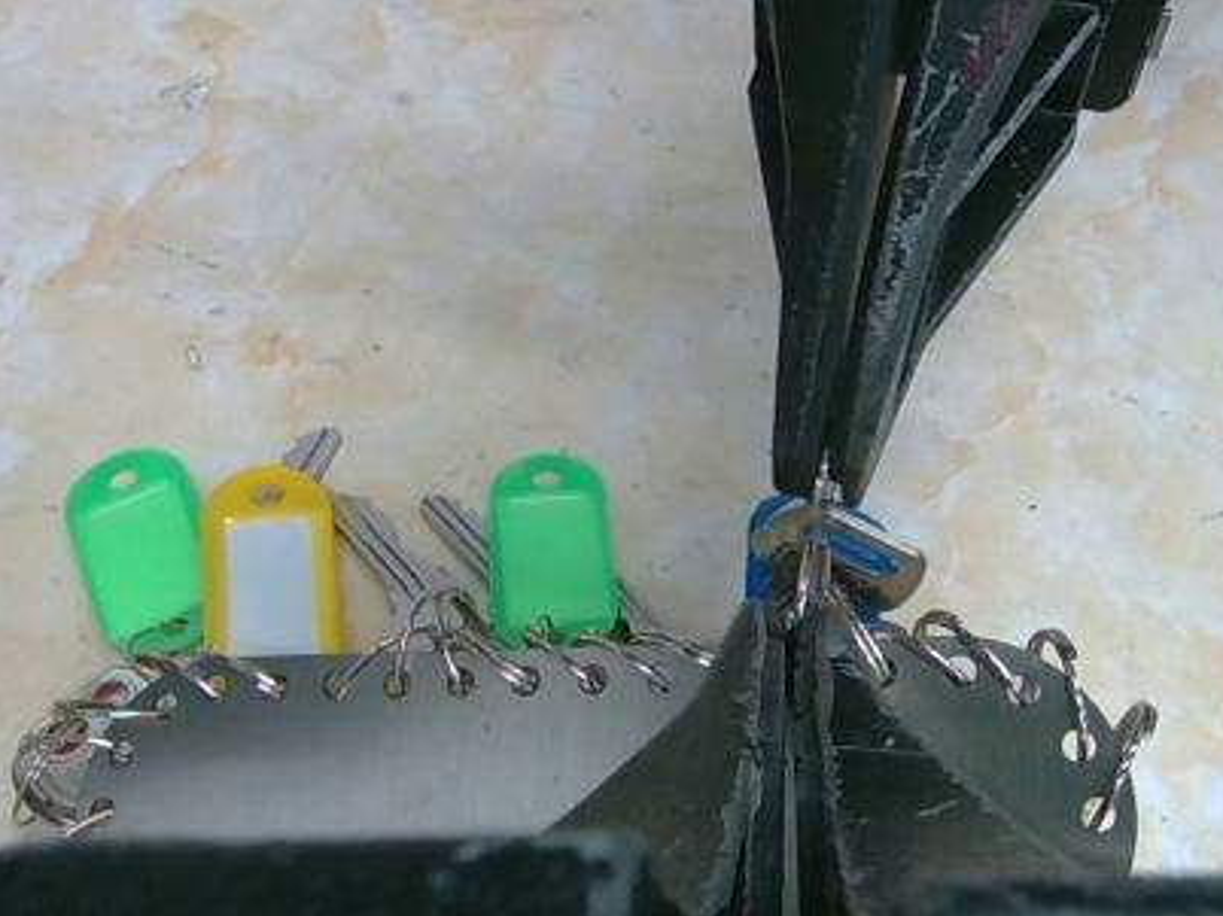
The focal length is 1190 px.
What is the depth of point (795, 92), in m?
0.138
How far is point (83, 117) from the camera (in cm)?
28.1
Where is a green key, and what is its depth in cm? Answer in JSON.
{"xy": [135, 506], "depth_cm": 21.7}
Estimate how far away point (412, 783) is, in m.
0.161
